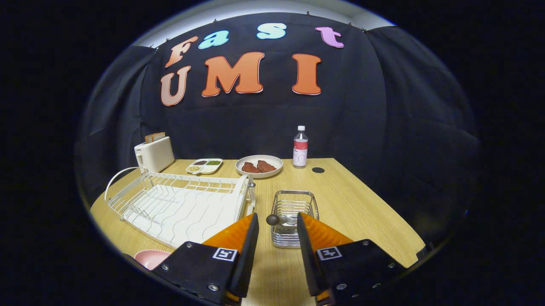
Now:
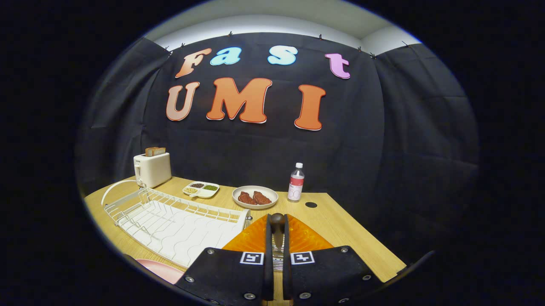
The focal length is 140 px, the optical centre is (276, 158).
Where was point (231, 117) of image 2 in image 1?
[227, 91]
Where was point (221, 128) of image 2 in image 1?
[217, 104]
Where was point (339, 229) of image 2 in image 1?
[351, 195]
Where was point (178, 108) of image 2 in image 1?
[172, 93]
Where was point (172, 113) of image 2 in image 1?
[167, 99]
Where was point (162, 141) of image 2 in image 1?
[162, 128]
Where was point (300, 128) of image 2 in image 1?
[298, 93]
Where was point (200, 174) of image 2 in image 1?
[202, 152]
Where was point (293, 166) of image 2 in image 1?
[295, 130]
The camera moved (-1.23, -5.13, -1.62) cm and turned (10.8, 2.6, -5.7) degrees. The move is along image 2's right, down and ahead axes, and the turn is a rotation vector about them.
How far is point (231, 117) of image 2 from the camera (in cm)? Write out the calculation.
Same point in image 1: (227, 91)
Lens distortion: too large to triangulate
Depth ≈ 66.9 cm
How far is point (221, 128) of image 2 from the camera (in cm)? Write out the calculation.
Same point in image 1: (217, 104)
Lens distortion: too large to triangulate
Depth ≈ 67.6 cm
